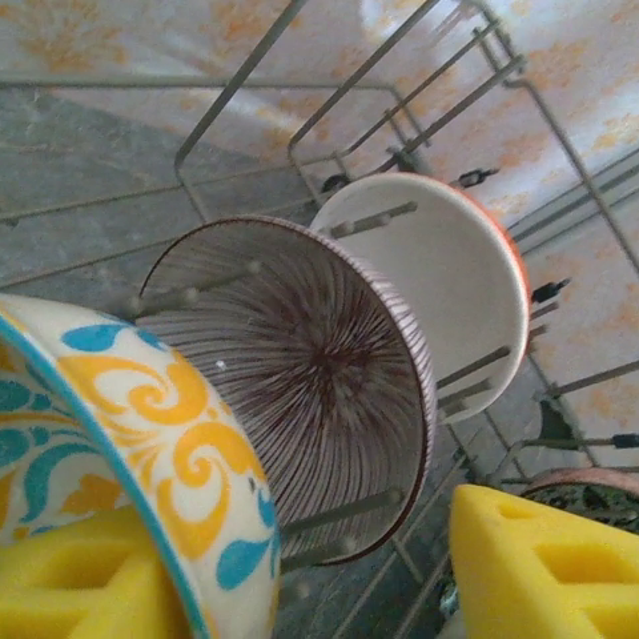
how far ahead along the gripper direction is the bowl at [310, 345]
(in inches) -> 3.9 in
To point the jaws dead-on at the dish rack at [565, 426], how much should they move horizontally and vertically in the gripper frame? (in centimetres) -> right: 14.9 cm, down: 13.7 cm
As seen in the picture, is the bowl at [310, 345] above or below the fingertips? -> above
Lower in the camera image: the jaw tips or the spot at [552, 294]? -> the jaw tips
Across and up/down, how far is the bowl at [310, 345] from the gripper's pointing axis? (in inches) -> left: 0.3 in, down: 0.9 in
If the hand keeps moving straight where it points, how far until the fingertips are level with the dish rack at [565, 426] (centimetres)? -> 19.9 cm
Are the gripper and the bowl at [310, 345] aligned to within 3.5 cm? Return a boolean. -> true
